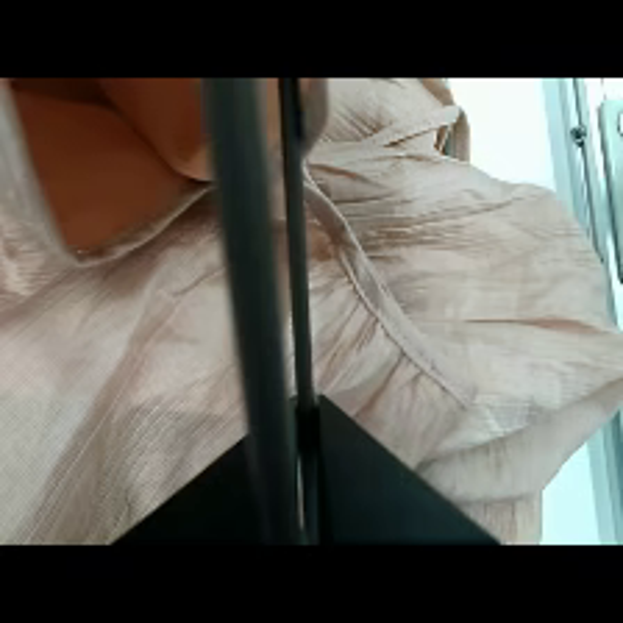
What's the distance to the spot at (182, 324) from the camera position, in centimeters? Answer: Roughly 21.8 centimeters.
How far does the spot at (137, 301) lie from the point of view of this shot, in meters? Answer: The camera is 0.212 meters from the spot at (137, 301).
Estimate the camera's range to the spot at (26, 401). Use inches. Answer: Close to 7.5 inches.
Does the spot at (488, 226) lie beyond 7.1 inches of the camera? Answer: Yes.
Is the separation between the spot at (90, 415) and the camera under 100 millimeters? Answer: No.
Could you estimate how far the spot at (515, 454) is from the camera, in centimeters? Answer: I'd say 27.3 centimeters.
